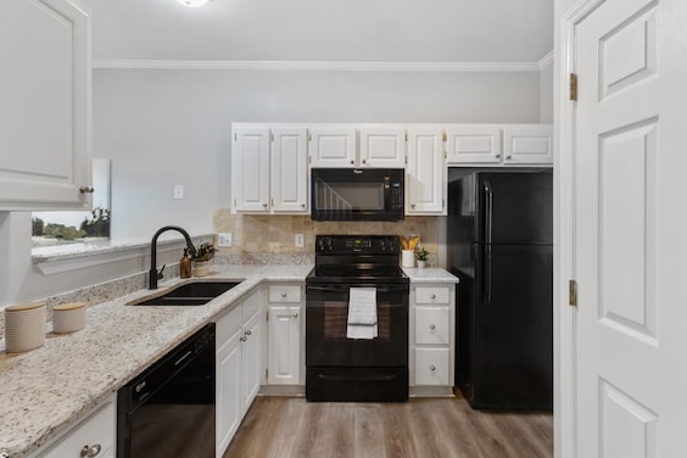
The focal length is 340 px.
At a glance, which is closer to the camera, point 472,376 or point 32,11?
point 32,11

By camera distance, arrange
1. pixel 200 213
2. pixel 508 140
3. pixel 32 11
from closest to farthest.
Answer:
1. pixel 32 11
2. pixel 508 140
3. pixel 200 213

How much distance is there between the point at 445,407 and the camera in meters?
2.38

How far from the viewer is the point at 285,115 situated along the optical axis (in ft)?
10.1

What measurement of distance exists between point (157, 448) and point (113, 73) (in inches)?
128

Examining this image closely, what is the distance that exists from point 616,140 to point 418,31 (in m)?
1.99

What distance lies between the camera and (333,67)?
303 cm

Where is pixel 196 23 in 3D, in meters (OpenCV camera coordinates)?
(-1.07, -1.50, 2.48)

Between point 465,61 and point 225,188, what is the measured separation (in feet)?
8.03

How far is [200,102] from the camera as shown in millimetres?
3124

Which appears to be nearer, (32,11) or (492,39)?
(32,11)

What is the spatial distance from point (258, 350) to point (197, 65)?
2530mm

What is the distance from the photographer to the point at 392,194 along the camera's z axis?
261cm

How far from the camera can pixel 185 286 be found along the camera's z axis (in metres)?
2.24

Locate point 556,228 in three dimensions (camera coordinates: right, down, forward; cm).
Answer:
(77, 0, 120)

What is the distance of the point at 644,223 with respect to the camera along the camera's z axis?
0.83 m

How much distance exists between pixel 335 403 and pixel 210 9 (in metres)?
2.86

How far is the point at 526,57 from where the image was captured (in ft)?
9.36

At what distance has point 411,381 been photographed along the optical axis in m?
2.47

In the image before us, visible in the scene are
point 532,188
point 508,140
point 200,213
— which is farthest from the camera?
point 200,213

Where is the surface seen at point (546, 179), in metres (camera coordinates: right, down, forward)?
(1.37, -0.33, 2.21)

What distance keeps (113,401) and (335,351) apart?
1623 mm

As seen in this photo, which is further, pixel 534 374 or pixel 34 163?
pixel 534 374
